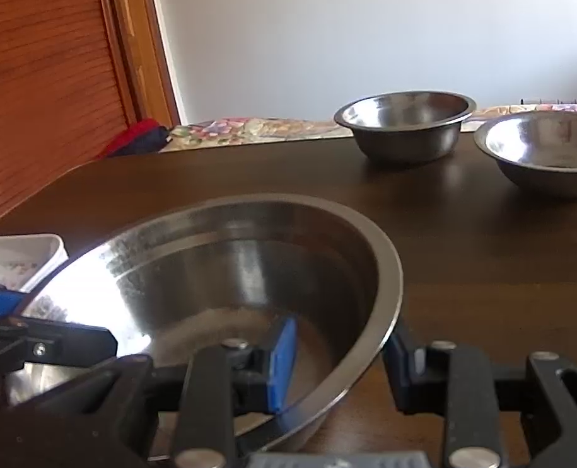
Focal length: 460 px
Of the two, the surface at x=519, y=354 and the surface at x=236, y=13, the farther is the surface at x=236, y=13.
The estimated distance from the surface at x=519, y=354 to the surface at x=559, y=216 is 13 centimeters.
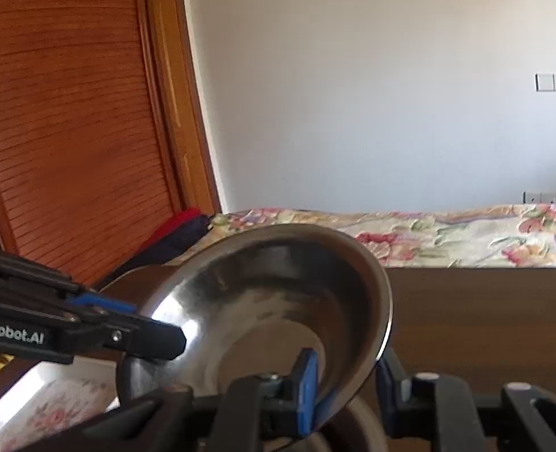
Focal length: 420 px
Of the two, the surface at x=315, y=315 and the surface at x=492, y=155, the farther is the surface at x=492, y=155.
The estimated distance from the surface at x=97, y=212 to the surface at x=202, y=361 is 113 centimeters.
